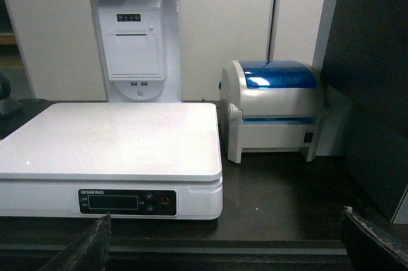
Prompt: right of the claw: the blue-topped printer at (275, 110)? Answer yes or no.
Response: yes

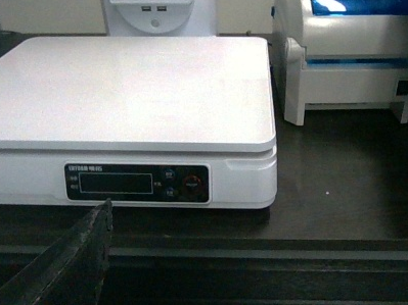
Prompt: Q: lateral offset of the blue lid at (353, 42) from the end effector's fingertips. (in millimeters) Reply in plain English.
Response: For the blue lid at (353, 42): 125 mm to the right.

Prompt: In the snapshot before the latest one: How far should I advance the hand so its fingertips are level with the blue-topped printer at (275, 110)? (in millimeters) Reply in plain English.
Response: Around 404 mm forward.

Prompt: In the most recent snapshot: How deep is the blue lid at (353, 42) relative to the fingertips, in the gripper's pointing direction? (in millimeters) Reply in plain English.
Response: Looks like 404 mm.

